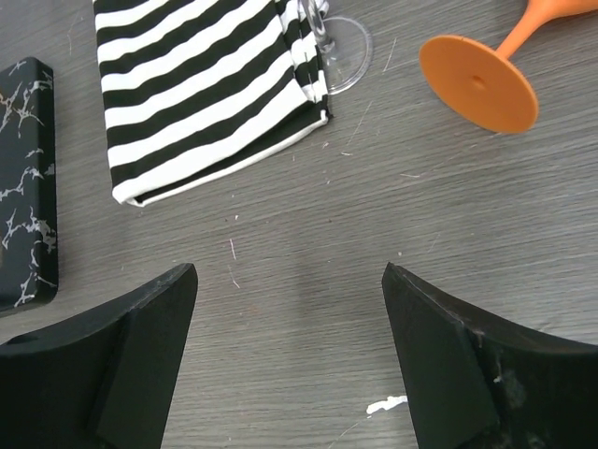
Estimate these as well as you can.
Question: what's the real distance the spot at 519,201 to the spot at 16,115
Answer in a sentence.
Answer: A string stretched from the spot at 519,201 to the spot at 16,115 would measure 45.8 centimeters.

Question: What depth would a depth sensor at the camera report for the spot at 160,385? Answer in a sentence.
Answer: The spot at 160,385 lies at roughly 11.2 centimeters from the camera.

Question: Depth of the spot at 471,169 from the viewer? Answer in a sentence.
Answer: The camera's distance to the spot at 471,169 comes out to 23.3 centimeters.

